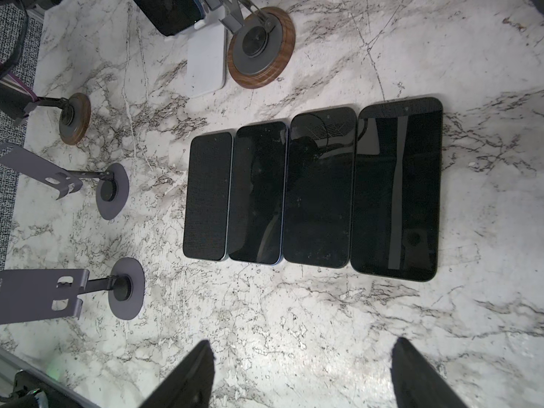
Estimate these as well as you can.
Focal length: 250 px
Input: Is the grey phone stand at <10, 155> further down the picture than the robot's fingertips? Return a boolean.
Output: False.
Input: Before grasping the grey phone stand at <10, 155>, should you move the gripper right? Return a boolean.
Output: False
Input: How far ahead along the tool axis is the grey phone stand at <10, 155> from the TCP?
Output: 24.2 cm.
